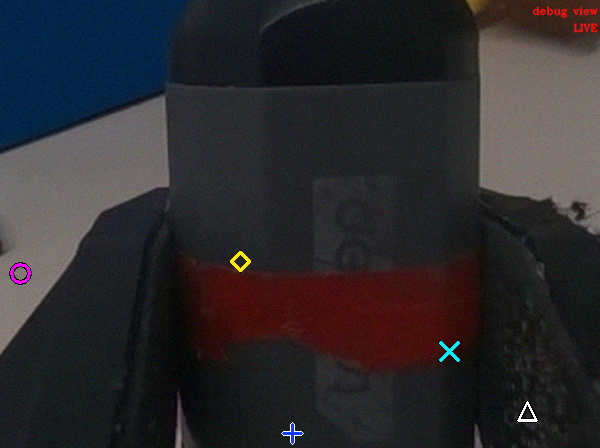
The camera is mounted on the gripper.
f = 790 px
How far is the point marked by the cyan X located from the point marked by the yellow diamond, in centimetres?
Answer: approx. 2.4 centimeters
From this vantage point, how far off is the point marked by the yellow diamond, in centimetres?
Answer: approx. 8.0 centimeters
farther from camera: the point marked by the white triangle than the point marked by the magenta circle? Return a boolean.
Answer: false
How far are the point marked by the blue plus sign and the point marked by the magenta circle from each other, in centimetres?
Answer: approx. 25.7 centimeters
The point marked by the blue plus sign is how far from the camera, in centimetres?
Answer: approx. 8.2 centimeters
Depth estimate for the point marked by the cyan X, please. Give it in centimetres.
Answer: approx. 8.4 centimeters
